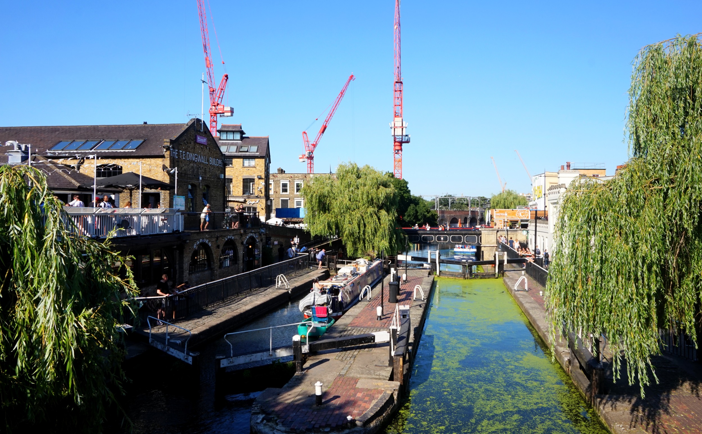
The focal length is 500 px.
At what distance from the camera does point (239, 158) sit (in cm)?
5206

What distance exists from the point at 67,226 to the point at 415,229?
159ft

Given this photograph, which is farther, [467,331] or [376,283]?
[376,283]

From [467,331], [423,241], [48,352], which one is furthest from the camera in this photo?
[423,241]

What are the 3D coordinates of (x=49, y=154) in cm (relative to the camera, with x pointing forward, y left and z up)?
(2555, 1543, 322)

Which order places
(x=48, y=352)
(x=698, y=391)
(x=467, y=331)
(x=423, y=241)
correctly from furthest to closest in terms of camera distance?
(x=423, y=241)
(x=467, y=331)
(x=698, y=391)
(x=48, y=352)

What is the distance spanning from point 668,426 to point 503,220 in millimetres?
53397

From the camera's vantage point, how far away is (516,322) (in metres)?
20.5

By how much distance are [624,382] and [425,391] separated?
447 centimetres

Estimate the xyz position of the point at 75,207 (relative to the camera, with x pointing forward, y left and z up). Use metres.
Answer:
(14.81, 8.18, 0.29)

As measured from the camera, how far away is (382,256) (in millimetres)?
33781

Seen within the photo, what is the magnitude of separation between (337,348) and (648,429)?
7.09 metres

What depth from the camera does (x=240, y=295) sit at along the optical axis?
21578 millimetres

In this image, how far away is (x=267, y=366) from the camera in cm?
1291

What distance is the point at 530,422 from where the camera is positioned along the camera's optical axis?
10484 millimetres

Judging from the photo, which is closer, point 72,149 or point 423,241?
point 72,149

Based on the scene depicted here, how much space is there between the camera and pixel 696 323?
9703 mm

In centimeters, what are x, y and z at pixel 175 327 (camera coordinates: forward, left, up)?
(1548, 544, -344)

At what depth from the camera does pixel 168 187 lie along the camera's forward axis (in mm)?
20797

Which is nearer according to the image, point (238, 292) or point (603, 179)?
point (603, 179)

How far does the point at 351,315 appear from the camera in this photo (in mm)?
17812

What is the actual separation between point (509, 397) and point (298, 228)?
28440mm

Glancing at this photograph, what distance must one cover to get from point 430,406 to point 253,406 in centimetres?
413
